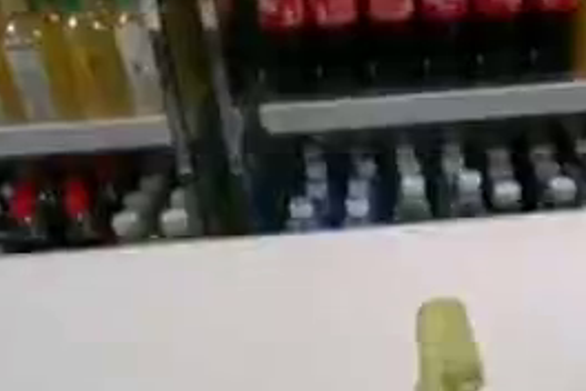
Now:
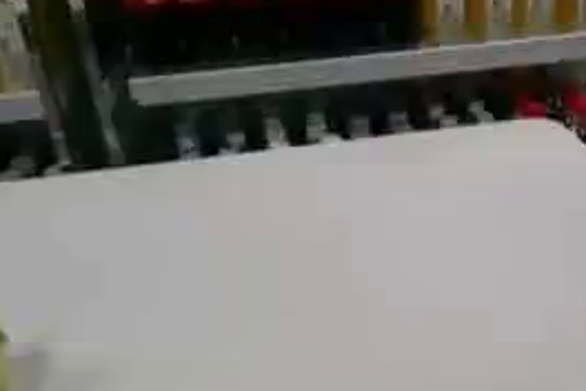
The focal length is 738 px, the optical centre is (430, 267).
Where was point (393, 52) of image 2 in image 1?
[546, 84]
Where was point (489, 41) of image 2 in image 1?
out of view
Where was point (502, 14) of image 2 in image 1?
out of view
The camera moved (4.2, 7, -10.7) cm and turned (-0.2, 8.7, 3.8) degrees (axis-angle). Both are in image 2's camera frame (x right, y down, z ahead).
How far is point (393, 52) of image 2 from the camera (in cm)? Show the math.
Same point in image 1: (546, 84)
Lens distortion: small
With the camera's turn undone = (546, 84) rotated by (0.2, -8.7, -3.8) degrees = (421, 80)
Parallax in x = 421 − 393 = 28 px
Pixels from centre = 421 − 430 = -9 px
Depth = (focal length × move right − pixels from centre × move ahead) / parallax = (738 × 4.2 − (-9) × (-10.7)) / 28 = (3099.6 − 96.3) / 28 = 3003.3 / 28 = 107.3 cm
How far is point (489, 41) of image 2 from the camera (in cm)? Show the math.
Same point in image 1: out of view, so can't triangulate
Depth by eye ≈ 113.1 cm
